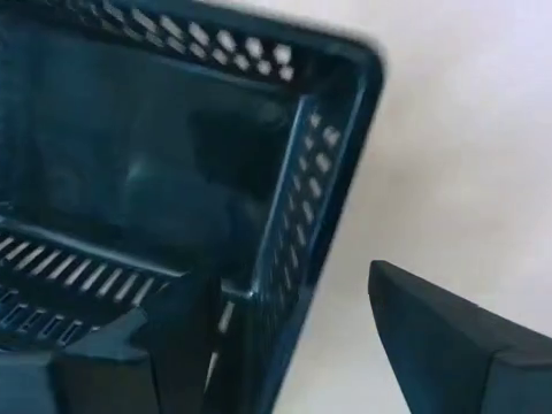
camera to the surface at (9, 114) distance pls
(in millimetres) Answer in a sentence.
The distance between the lens and the surface at (9, 114) is 146 mm.
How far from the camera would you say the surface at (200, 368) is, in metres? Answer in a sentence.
The camera sees the surface at (200, 368) at a depth of 0.084 m.
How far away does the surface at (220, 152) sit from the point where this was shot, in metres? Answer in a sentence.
Seen from the camera, the surface at (220, 152) lies at a depth of 0.144 m.
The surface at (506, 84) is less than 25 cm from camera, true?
yep
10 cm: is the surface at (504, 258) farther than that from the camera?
yep
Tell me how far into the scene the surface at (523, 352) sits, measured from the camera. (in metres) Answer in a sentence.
The z-distance from the camera to the surface at (523, 352) is 0.058 m.
